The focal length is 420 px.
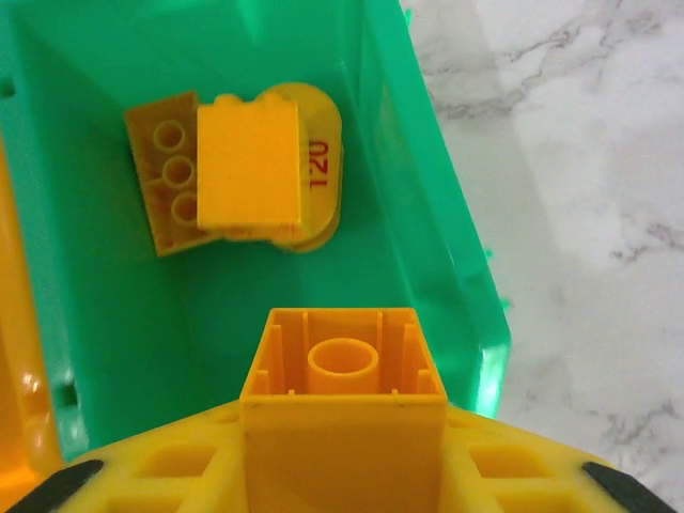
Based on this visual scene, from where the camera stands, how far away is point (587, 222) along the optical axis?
0.189 metres

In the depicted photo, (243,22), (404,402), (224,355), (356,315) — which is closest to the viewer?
(404,402)

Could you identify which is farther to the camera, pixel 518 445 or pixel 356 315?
pixel 356 315

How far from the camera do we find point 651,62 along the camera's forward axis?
19.5 cm

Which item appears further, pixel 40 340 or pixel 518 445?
pixel 40 340

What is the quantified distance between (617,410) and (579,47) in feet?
0.547

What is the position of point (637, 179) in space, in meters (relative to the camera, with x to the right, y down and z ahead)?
(0.135, -0.037, 0.190)

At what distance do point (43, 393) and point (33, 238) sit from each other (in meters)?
0.042

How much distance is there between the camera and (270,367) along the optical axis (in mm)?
84

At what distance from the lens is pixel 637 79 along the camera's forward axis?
0.638 ft

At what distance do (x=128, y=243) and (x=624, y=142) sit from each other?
0.217 meters

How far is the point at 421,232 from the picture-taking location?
0.440ft

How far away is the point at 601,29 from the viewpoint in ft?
0.648

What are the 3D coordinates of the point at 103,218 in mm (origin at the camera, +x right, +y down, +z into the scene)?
(-80, -14, 140)

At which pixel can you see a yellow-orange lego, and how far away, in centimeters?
(342, 413), 6.6 centimeters

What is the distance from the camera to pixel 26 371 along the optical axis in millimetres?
112

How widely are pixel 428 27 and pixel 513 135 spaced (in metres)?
0.067

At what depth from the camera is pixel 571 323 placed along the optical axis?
18.5 cm
